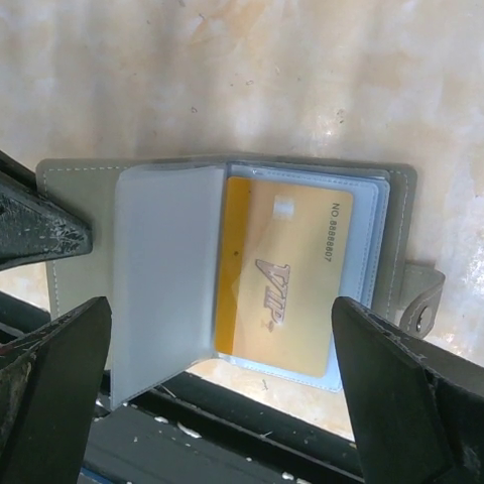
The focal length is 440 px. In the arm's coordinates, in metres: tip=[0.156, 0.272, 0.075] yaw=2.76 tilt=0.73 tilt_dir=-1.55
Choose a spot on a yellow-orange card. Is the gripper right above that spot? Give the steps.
Yellow-orange card: at (283, 237)
Going straight down, the gripper lands at: (258, 269)
Gap right in the image: about 0.011 m
Gap up in the image: about 0.015 m
Image right, in the arm's axes = (cos(yaw), sin(yaw)) = (cos(2.76), sin(2.76)) = (-0.928, 0.372)
Image up, in the arm's axes = (-sin(yaw), cos(yaw)) = (-0.372, -0.928)
Move = gap right * image right + gap up * image up = 0.011 * (-0.928, 0.372) + 0.015 * (-0.372, -0.928) = (-0.016, -0.010) m
Goal = tip + move = (0.156, 0.272) + (-0.016, -0.010) = (0.140, 0.262) m
Distance to move = sqrt((-0.016)^2 + (-0.010)^2) = 0.019 m
Lined up (within 0.02 m)? 0.019 < 0.02, so yes
